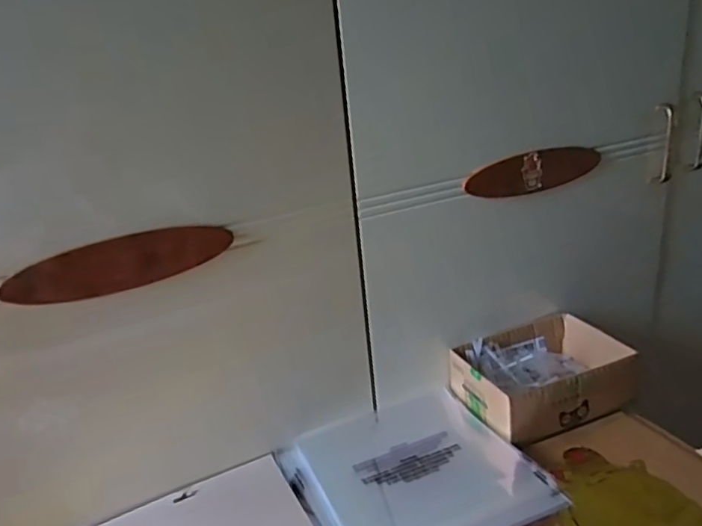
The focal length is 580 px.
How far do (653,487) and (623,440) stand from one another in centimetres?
6.6

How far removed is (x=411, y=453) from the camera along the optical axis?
637mm

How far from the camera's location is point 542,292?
838mm

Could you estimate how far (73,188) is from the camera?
2.265 feet

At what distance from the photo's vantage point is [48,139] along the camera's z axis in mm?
677

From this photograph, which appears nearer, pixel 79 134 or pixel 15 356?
pixel 15 356

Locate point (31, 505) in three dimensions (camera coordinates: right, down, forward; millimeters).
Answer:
(-315, 239, 581)

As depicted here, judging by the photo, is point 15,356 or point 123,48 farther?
point 123,48

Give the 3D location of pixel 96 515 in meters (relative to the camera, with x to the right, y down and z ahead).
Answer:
(-0.262, 0.260, 0.607)

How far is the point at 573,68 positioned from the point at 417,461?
20.61 inches

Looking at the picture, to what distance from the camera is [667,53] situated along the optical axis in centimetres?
71.7

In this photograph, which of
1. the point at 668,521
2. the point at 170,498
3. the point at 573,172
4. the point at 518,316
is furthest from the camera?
the point at 518,316

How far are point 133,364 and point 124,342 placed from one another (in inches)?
1.05

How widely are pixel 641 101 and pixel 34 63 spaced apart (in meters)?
0.735

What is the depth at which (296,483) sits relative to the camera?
61.1cm

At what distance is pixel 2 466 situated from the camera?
1.879 ft

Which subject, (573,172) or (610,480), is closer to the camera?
(610,480)

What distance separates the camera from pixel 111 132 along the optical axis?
0.728 meters

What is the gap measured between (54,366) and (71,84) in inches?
12.88

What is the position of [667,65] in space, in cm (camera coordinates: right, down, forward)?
(39.8, -24.8, 72.3)

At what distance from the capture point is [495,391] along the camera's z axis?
0.640 meters

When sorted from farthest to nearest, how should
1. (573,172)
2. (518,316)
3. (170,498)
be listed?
(518,316) > (573,172) > (170,498)

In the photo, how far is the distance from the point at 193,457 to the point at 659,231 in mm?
689
